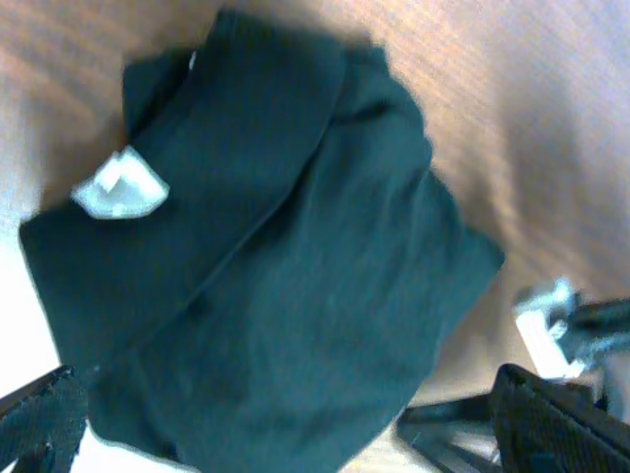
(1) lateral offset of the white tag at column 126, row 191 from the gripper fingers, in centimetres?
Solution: left by 6.6 centimetres
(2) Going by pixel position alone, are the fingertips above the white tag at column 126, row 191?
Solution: no
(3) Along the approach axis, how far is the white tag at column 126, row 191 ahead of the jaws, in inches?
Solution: roughly 4.1 inches
